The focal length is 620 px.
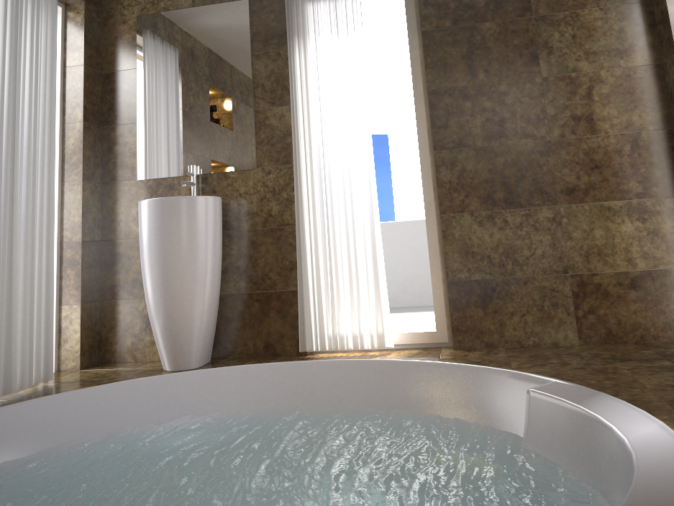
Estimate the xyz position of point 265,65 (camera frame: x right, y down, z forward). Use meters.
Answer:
(-0.44, -1.13, 3.66)

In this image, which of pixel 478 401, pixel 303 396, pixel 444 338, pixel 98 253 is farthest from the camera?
pixel 98 253

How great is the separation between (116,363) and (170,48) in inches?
75.5

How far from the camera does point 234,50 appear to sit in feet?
12.1

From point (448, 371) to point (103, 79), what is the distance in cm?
299

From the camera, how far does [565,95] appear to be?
10.9 feet

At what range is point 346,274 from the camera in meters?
3.59

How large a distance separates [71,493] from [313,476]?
550 millimetres

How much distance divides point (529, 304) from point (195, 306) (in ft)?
5.77

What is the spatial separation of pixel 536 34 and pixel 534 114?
46 cm

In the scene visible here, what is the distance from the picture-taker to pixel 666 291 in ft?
10.7

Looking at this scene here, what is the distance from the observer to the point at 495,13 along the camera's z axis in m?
3.38

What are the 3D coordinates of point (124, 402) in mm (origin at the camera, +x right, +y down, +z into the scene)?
(-667, 456, 2100)

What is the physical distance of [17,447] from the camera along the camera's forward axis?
1855mm

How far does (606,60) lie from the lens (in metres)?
3.27

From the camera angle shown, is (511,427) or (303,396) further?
(303,396)

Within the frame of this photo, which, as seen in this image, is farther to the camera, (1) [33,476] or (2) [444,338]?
(2) [444,338]

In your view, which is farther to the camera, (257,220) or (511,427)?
(257,220)

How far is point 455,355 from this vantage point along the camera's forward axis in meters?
3.33

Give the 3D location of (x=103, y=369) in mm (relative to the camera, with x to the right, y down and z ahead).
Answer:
(-1304, 630, 3687)

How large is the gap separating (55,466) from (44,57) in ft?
7.71

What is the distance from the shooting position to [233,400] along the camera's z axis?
7.20ft

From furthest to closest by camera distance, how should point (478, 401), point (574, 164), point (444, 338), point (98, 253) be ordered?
1. point (98, 253)
2. point (444, 338)
3. point (574, 164)
4. point (478, 401)
